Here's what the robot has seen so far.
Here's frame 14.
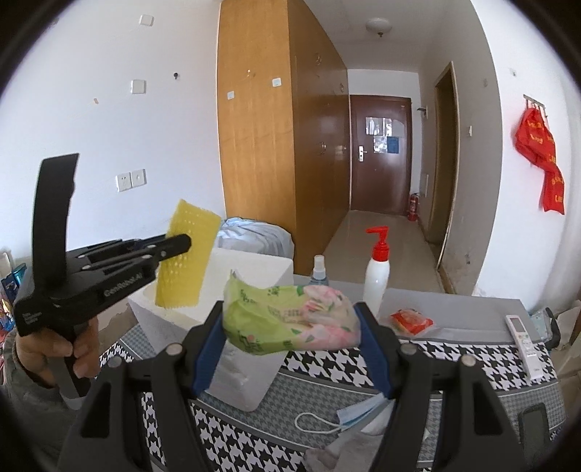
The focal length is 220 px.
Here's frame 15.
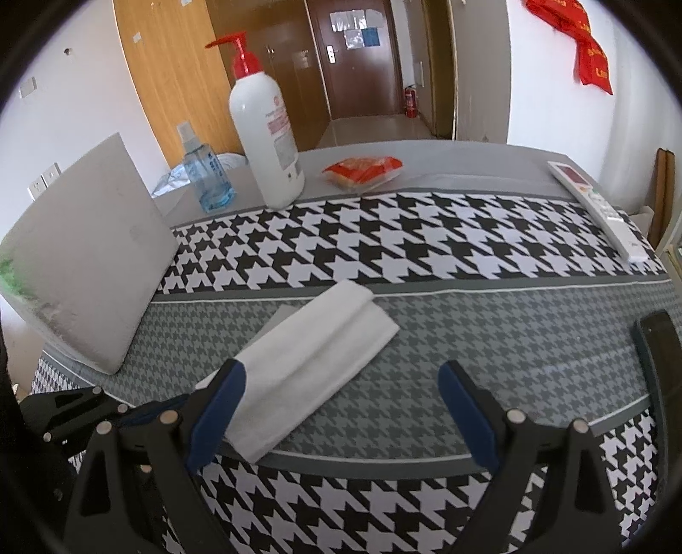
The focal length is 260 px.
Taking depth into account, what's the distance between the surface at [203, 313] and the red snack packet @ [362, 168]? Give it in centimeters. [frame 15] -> 20.6
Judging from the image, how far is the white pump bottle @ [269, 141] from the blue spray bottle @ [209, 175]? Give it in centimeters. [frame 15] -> 11.3
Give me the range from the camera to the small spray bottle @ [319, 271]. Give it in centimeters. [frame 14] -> 39.8
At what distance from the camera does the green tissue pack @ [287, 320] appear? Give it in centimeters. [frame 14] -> 9.9
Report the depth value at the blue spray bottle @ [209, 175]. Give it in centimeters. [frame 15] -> 27.1
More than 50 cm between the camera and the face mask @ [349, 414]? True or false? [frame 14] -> False
